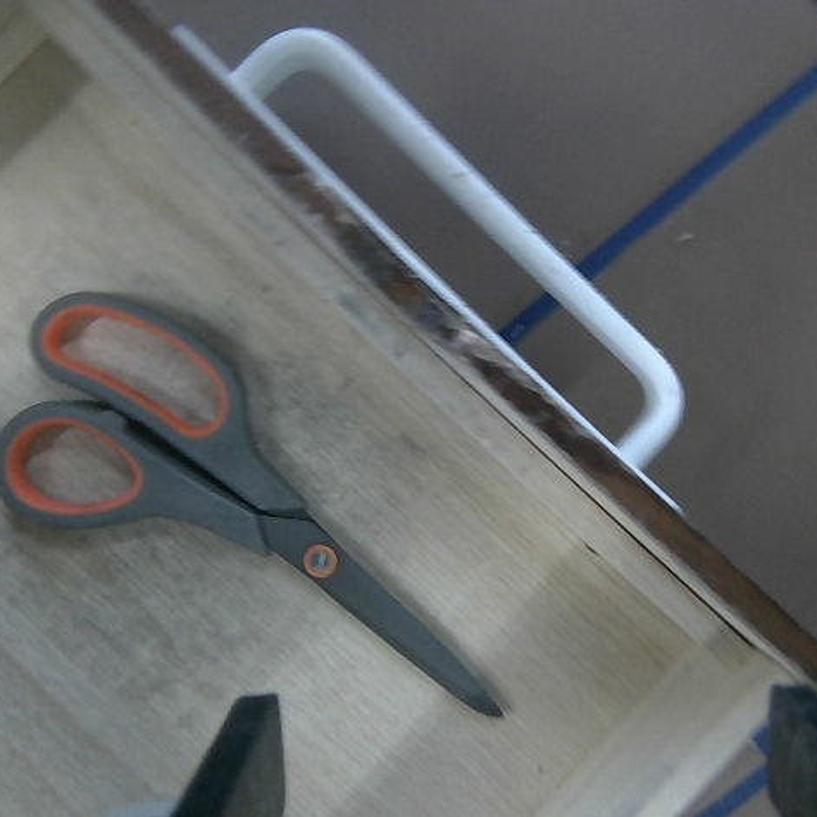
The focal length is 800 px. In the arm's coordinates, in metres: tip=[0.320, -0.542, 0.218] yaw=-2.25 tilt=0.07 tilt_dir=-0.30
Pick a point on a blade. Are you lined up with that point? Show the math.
Blade: at (290, 538)
Spot straight below the gripper: (506, 572)
Offset right in the picture ≈ -0.070 m
Offset up in the picture ≈ 0.015 m
Picture right, in the arm's axes = (cos(yaw), sin(yaw)) = (cos(-2.25), sin(-2.25)) = (-0.628, -0.778)
Picture up, in the arm's axes = (-sin(yaw), cos(yaw)) = (0.778, -0.628)
Move = offset right × picture right + offset up × picture up = -0.070 × (-0.628, -0.778) + 0.015 × (0.778, -0.628) = (0.056, 0.045) m
Target = tip + move = (0.320, -0.542) + (0.056, 0.045) = (0.376, -0.497) m
Distance to move = √(0.056² + 0.045²) = 0.072 m
Lined up (within 0.02 m)? 0.072 ≥ 0.02, so no
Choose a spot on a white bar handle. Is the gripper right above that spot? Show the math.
White bar handle: at (290, 52)
Spot straight below the gripper: (506, 572)
Offset right in the picture ≈ -0.059 m
Offset up in the picture ≈ 0.159 m
Picture right, in the arm's axes = (cos(yaw), sin(yaw)) = (cos(-2.25), sin(-2.25)) = (-0.628, -0.778)
Picture up, in the arm's axes = (-sin(yaw), cos(yaw)) = (0.778, -0.628)
Move = offset right × picture right + offset up × picture up = -0.059 × (-0.628, -0.778) + 0.159 × (0.778, -0.628) = (0.161, -0.054) m
Target = tip + move = (0.320, -0.542) + (0.161, -0.054) = (0.481, -0.596) m
Distance to move = √(0.161² + (-0.054)²) = 0.170 m
Lined up (within 0.02 m)? 0.170 ≥ 0.02, so no
